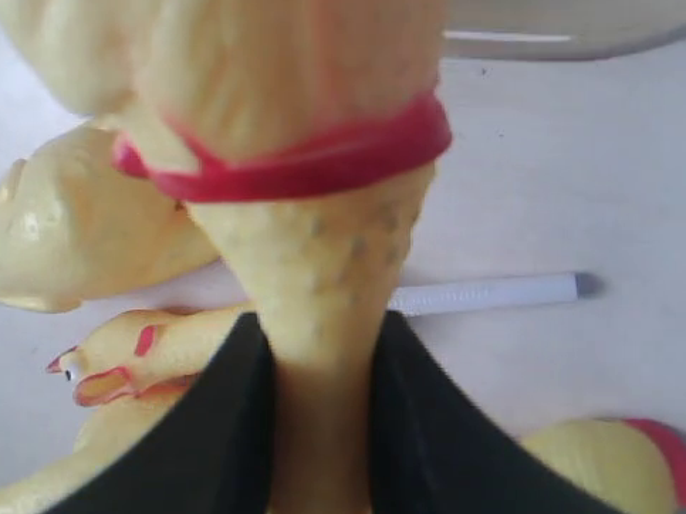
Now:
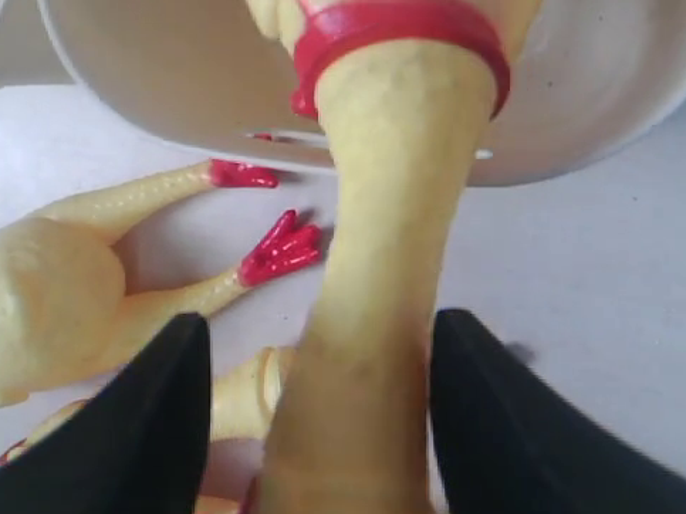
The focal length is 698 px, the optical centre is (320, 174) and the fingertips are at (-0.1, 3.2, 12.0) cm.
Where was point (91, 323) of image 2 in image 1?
[140, 234]
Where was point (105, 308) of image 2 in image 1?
[154, 221]
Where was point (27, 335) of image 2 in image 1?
[76, 244]
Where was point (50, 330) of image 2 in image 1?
[98, 239]
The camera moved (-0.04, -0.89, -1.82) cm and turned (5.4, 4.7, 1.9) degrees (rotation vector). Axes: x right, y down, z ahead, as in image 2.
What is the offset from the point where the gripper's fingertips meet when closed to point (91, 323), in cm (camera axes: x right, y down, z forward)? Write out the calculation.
Match in image 1: (140, 234)
Lens distortion: small, but the parallax is too slight for a reliable depth
Estimated depth ≈ 32.1 cm
Right of the camera = (x − centre x) × depth / focal length = (91 − 320) × 32.1 / 698 = -10.5 cm
Down from the camera = (y − centre y) × depth / focal length = (323 − 174) × 32.1 / 698 = 6.9 cm
From the fingertips = (right, down, depth) − fingertips = (-10.5, 6.9, 32.1) − (-0.1, 3.2, 12.0) = (-10.4, 3.7, 20.1) cm
Is that point where the fingertips would close? no
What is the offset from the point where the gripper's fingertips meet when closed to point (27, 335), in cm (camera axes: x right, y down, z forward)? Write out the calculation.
Match in image 1: (76, 244)
Lens distortion: small, but the parallax is too slight for a reliable depth
Estimated depth ≈ 30.1 cm
Right of the camera = (x − centre x) × depth / focal length = (27 − 320) × 30.1 / 698 = -12.6 cm
Down from the camera = (y − centre y) × depth / focal length = (335 − 174) × 30.1 / 698 = 6.9 cm
From the fingertips = (right, down, depth) − fingertips = (-12.6, 6.9, 30.1) − (-0.1, 3.2, 12.0) = (-12.5, 3.7, 18.1) cm
Is that point where the fingertips would close? no
